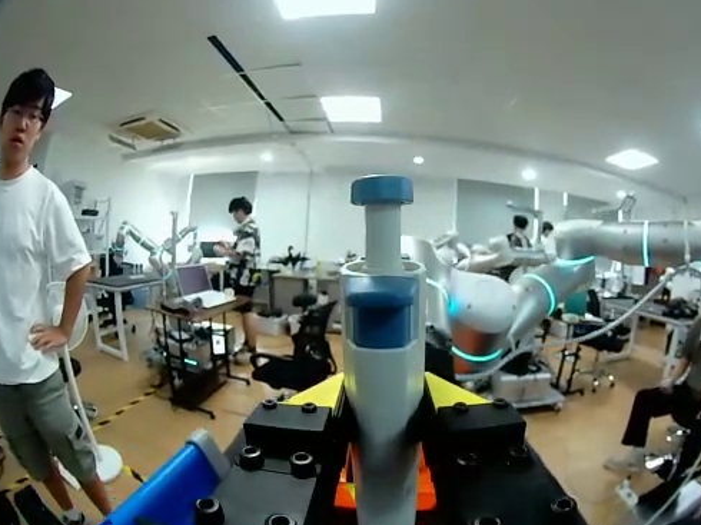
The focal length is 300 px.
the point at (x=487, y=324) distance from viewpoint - 0.37 meters.
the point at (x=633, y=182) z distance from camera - 3.23 meters.
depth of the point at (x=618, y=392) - 1.79 meters.
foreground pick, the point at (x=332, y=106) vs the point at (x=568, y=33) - The point at (x=568, y=33).
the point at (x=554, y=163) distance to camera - 3.43 meters.
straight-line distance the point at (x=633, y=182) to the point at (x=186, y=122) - 6.69 meters.
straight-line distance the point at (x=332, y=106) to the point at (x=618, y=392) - 4.03 meters.
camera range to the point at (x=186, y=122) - 3.10 meters.
